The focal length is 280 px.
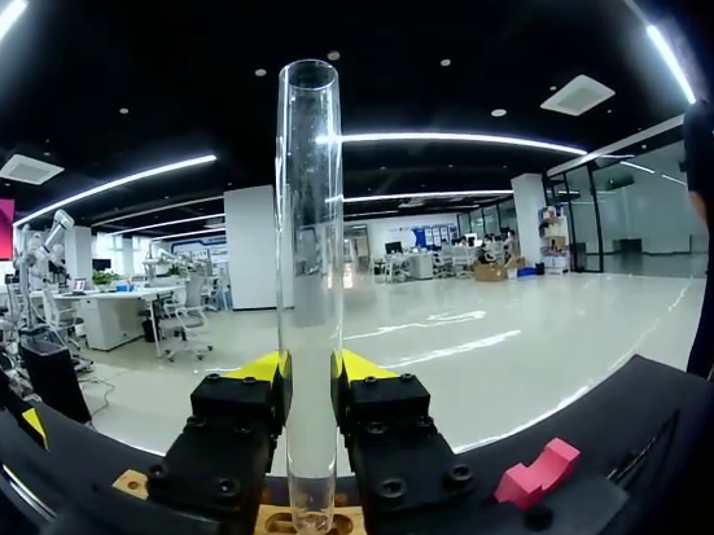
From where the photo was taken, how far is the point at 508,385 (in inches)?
66.62

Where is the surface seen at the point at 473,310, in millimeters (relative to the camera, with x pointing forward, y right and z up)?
(3741, 1723, -633)

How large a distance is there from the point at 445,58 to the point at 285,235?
3400 mm

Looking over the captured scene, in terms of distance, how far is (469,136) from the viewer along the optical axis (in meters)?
3.715

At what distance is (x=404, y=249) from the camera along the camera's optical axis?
242.44 inches

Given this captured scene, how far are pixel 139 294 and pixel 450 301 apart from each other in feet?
14.685

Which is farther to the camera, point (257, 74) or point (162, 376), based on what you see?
point (257, 74)

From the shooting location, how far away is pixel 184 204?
189.09 inches

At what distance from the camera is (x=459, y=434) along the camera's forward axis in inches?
50.53

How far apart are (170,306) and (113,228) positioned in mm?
4448

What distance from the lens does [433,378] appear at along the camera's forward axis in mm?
2022

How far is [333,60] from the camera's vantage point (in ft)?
7.677

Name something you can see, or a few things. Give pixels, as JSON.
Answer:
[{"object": "clear glass test tube", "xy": [307, 289]}]

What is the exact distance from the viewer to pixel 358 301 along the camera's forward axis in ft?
16.253

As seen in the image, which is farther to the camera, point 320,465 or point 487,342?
point 487,342

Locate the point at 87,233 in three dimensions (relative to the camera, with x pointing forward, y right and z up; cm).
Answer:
(415.5, -643.3, 72.9)

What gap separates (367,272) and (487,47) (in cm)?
493.5

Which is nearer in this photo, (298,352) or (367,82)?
(298,352)
